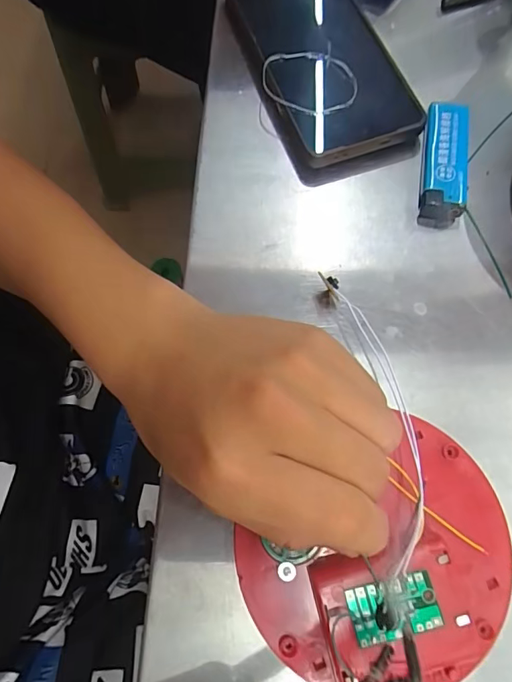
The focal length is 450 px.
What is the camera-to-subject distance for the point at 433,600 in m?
0.181

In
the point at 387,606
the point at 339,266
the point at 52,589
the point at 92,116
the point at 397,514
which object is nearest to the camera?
the point at 387,606

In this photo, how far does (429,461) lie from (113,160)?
1.153 m

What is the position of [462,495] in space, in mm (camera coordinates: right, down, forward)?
(96, 72, 209)

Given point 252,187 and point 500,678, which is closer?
point 500,678

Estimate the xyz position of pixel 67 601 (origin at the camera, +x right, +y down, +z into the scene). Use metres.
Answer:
(-0.134, 0.185, 0.317)

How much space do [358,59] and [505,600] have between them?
0.310 m

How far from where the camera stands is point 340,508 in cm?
14.8

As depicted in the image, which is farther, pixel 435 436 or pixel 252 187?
pixel 252 187

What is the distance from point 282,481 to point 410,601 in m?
0.088

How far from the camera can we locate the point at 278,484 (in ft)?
0.476

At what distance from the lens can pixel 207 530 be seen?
0.287 metres

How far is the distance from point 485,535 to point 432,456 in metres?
0.040

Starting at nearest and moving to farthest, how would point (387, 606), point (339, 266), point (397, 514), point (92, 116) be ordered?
point (387, 606)
point (397, 514)
point (339, 266)
point (92, 116)

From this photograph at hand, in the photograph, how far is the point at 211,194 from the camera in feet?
0.878

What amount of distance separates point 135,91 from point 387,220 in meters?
1.368

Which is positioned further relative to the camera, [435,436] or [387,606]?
[435,436]

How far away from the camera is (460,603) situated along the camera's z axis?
182 mm

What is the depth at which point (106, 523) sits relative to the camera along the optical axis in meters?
0.333

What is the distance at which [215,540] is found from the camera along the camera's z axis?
0.931ft

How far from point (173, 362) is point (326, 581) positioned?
0.112 meters

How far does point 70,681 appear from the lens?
0.952 ft

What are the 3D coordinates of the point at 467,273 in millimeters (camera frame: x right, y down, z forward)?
(118, -38, 248)
